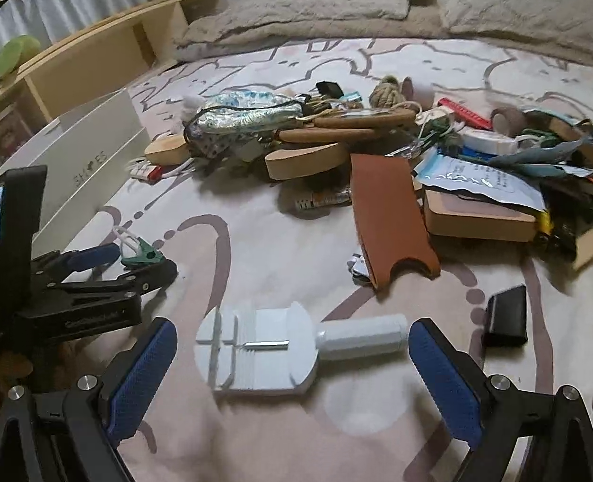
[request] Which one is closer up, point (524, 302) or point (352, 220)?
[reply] point (524, 302)
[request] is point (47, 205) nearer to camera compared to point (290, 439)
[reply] no
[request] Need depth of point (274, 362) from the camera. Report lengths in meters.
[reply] 0.134 metres
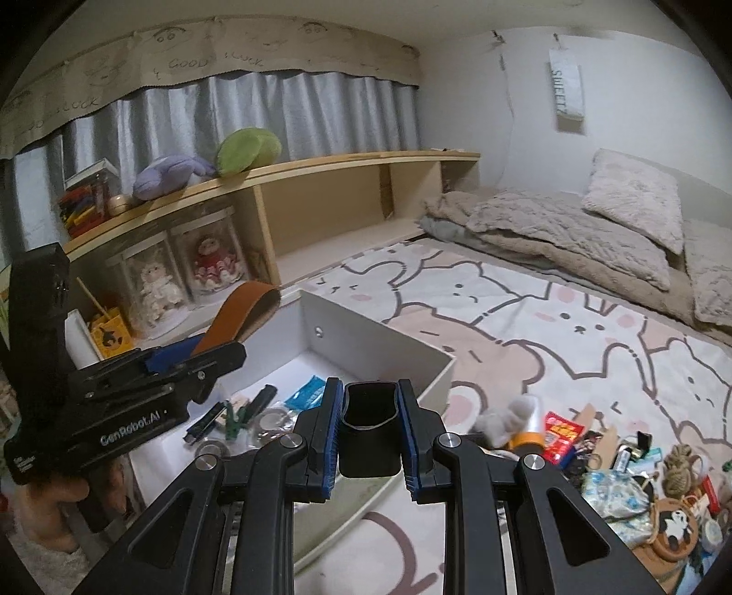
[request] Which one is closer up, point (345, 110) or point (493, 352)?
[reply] point (493, 352)
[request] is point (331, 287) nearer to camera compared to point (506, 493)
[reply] no
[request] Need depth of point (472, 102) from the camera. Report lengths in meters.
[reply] 0.950 metres
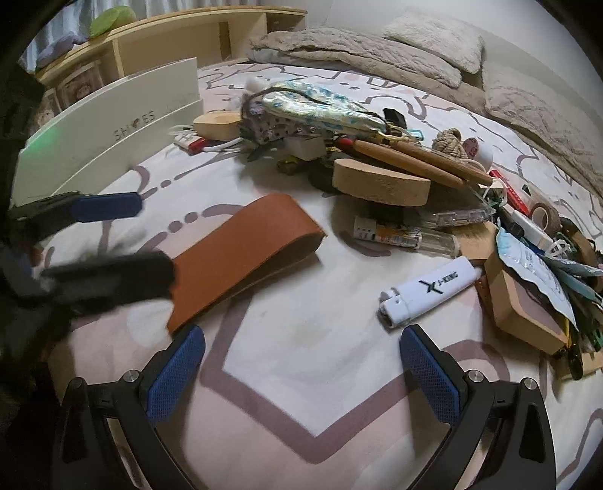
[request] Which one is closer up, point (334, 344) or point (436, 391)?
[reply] point (436, 391)
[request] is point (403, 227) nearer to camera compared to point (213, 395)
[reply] no
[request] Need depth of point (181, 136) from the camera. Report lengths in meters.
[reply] 0.261 metres
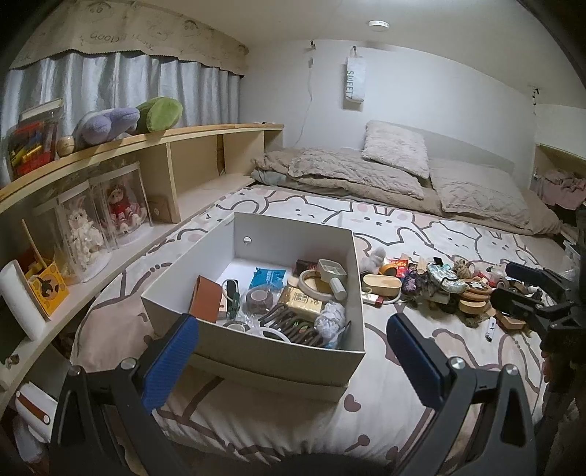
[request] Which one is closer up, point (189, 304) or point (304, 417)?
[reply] point (304, 417)
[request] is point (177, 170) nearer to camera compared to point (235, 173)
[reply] yes
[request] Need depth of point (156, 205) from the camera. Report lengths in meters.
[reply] 0.596 metres
